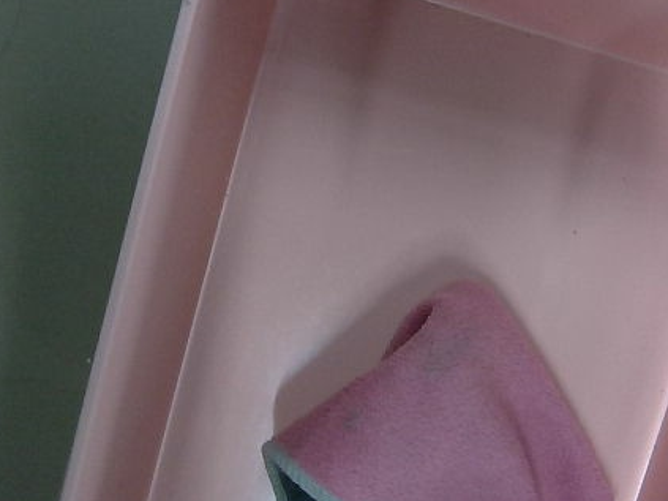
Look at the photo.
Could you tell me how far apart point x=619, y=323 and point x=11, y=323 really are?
27.5 cm
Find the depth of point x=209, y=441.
34.2 cm
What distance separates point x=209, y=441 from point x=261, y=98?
15.7 cm
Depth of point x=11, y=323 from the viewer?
33.9 cm
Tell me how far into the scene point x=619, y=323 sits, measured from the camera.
33.0 cm
